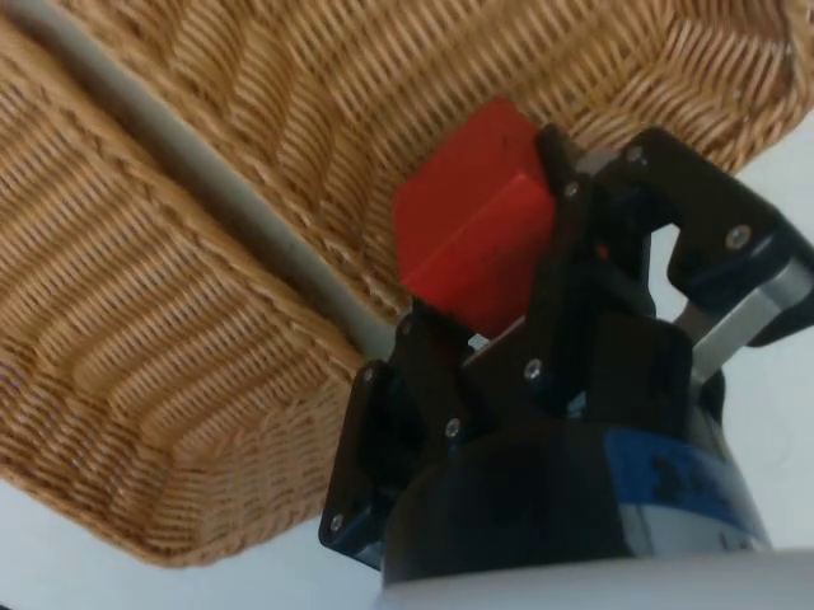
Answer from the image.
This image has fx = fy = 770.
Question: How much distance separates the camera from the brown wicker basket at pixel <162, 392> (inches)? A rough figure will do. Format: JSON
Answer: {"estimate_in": 17}

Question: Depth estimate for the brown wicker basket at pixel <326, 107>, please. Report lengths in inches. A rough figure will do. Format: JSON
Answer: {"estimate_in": 12}

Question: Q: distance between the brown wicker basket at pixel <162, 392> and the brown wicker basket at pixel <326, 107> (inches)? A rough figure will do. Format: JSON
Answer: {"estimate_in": 8}

